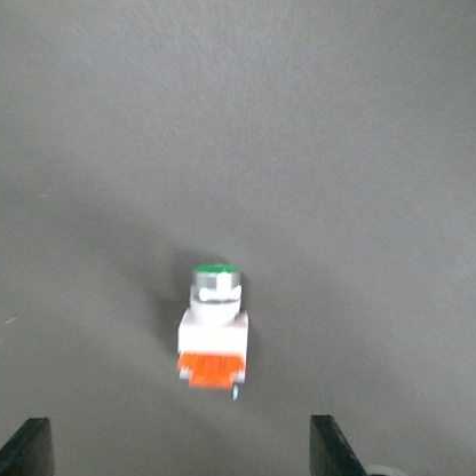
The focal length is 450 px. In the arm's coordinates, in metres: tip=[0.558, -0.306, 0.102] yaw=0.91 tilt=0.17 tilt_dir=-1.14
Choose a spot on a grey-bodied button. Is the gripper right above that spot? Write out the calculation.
Grey-bodied button: at (215, 331)
Spot straight below the gripper: (202, 358)
Offset right in the image ≈ 0.007 m
Offset up in the image ≈ 0.016 m
Image right, in the arm's axes = (cos(yaw), sin(yaw)) = (cos(0.91), sin(0.91)) = (0.614, 0.790)
Image up, in the arm's axes = (-sin(yaw), cos(yaw)) = (-0.790, 0.614)
Move = offset right × image right + offset up × image up = 0.007 × (0.614, 0.790) + 0.016 × (-0.790, 0.614) = (-0.008, 0.015) m
New position = tip + move = (0.558, -0.306) + (-0.008, 0.015) = (0.550, -0.291) m
Length of the move = √((-0.008)² + 0.015²) = 0.017 m
Lined up (within 0.02 m)? 0.017 < 0.02, so yes
